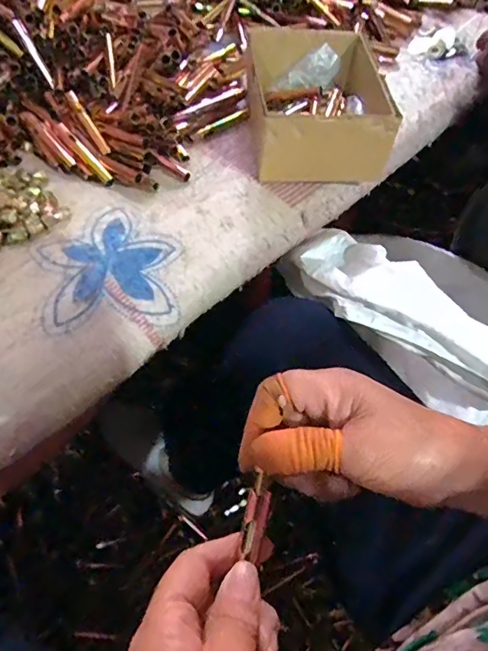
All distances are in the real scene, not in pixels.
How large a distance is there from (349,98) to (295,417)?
416 millimetres

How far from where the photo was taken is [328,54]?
536 mm

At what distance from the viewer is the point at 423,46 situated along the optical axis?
2.253 ft

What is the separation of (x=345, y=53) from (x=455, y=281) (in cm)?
29.3

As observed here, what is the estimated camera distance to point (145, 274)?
413 mm

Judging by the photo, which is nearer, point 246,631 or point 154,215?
point 246,631

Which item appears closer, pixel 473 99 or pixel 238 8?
pixel 473 99

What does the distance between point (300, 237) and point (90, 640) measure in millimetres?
562

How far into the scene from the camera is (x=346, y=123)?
45.2cm

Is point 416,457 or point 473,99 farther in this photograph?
point 473,99

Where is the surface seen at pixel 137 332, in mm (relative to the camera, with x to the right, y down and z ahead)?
(-86, 6, 392)

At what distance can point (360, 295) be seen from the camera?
0.410m

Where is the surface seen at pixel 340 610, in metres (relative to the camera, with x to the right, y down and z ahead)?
(0.122, 0.362, 0.617)

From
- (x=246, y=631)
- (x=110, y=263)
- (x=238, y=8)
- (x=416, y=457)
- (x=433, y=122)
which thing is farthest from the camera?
(x=238, y=8)

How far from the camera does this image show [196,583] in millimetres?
219

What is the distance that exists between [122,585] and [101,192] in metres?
0.523

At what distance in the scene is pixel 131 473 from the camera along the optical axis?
0.751 metres

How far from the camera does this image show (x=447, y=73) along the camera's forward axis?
629 mm

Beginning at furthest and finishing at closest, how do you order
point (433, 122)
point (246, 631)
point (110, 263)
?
point (433, 122) > point (110, 263) > point (246, 631)

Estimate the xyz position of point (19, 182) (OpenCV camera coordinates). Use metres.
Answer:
(-0.210, -0.134, 0.454)

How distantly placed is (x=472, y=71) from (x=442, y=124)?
10.0cm

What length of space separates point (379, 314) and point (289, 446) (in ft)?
0.650

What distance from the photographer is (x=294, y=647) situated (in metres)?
0.597
